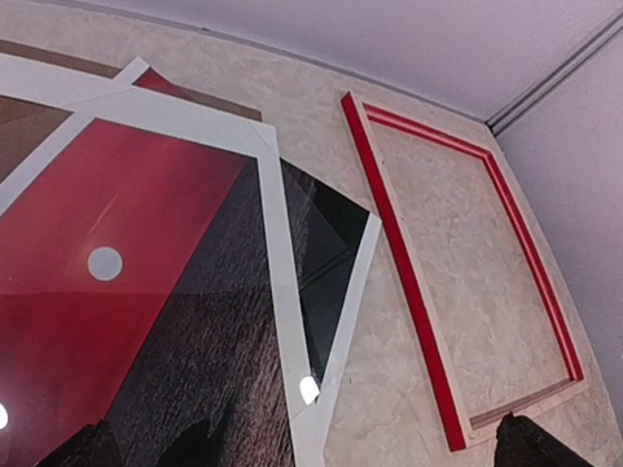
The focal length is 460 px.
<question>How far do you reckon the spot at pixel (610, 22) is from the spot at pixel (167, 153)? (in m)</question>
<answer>0.833 m</answer>
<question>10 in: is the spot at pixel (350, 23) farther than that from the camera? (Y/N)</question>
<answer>Y</answer>
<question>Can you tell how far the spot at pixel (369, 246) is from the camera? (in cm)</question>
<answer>45.4 cm</answer>
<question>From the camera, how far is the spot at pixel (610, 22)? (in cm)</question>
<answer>68.2 cm</answer>
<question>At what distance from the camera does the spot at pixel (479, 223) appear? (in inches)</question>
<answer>24.9 in</answer>
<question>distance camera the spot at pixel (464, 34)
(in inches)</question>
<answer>25.6 in</answer>
